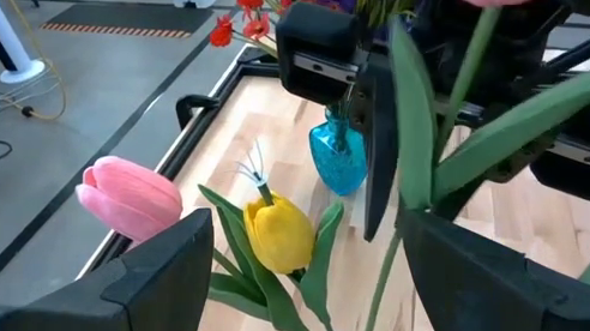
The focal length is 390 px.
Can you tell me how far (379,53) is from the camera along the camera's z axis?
0.196 m

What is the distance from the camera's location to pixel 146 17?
10.399ft

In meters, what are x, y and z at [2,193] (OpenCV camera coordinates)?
(-1.437, 0.139, 1.825)

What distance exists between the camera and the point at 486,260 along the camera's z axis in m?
0.075

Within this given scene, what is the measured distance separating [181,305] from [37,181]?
2.197 m

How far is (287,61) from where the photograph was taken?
0.714 feet

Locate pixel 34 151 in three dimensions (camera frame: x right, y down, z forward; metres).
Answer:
(-1.425, -0.075, 2.034)

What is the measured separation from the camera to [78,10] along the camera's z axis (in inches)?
134.23

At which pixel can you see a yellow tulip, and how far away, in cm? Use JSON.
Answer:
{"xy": [280, 233], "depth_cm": 18.5}

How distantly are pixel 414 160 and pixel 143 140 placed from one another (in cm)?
209.1

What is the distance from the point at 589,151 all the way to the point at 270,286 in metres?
0.167

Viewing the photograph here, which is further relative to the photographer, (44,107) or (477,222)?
(44,107)

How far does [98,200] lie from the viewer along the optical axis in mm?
179

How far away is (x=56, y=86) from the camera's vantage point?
8.182 feet

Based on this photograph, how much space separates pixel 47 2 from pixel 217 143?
4025mm

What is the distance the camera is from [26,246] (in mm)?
1596

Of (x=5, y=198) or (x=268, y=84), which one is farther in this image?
(x=5, y=198)

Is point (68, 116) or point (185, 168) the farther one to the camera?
point (68, 116)
